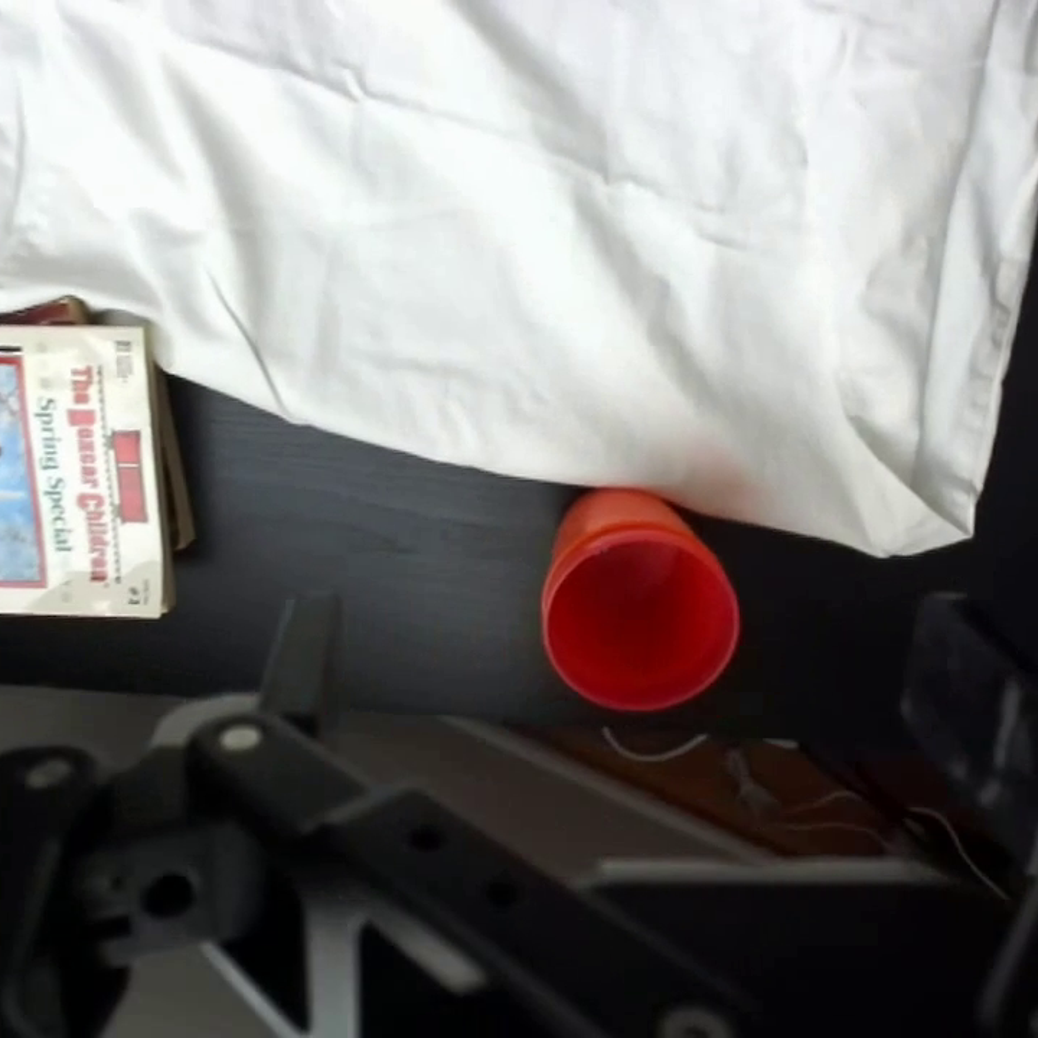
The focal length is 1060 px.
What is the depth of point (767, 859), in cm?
109.7
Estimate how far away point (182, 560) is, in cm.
54.2
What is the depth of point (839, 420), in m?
0.467
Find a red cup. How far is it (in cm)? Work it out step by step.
Position in the image: (637, 600)
Edges: (640, 492), (640, 710)
Span in pixels = 710 − 492 = 218 px
Real span ≈ 9.4 cm
Depth = focal length × real span ÷ span in pixels = 1060 × 9.4 ÷ 218 = 45.7 cm
